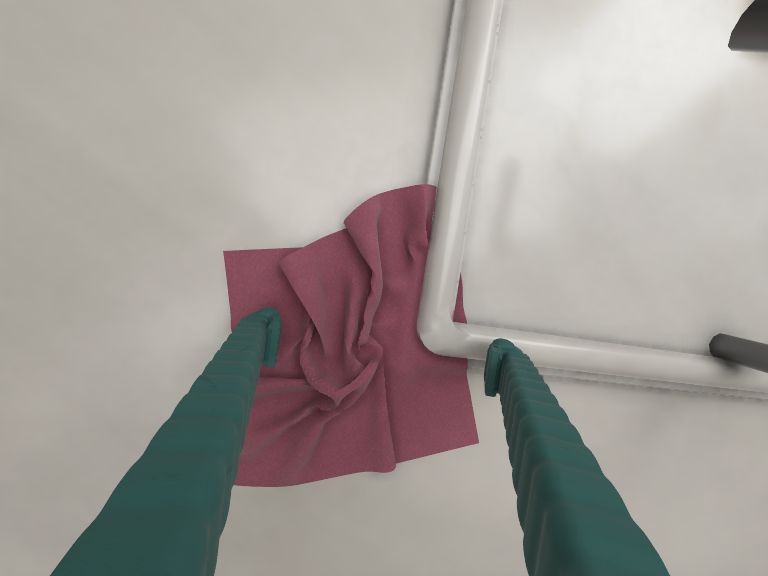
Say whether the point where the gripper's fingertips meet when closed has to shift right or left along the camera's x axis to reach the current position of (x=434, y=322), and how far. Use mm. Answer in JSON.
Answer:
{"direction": "right", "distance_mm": 50}

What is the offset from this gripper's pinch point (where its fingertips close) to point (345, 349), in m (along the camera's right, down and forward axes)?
(-0.036, 0.003, 0.005)

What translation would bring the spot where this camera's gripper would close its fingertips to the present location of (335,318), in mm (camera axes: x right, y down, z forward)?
(-49, -25, 23)

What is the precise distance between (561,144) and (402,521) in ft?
1.468

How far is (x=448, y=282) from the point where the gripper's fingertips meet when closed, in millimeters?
89

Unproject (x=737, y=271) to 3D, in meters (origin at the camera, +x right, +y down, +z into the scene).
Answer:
(0.438, -0.020, 0.389)

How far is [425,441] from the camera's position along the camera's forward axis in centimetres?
34.4

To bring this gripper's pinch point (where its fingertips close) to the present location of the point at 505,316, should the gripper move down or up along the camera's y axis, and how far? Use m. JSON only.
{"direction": "up", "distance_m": 0.025}

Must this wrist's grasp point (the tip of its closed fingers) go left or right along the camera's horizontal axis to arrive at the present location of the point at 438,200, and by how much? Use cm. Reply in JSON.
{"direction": "right", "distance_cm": 5.5}

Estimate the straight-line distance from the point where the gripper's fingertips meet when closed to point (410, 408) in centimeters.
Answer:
8.9

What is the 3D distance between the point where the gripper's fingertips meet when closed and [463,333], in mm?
82

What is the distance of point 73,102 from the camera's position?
0.902 feet

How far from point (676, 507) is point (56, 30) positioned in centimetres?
84.1

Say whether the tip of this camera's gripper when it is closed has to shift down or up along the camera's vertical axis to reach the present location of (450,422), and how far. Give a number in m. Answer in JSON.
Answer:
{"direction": "down", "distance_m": 0.092}

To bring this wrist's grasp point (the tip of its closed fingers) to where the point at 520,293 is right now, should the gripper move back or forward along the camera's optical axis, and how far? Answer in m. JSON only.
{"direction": "forward", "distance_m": 0.045}

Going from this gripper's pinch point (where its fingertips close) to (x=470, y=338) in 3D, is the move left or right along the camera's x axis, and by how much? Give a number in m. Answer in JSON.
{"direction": "right", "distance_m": 0.087}

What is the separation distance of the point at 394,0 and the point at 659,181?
354 mm

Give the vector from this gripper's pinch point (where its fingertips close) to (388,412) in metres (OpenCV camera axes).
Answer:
(0.006, 0.077, 0.037)

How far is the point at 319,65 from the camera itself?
0.307 metres

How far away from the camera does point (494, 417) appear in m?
0.356
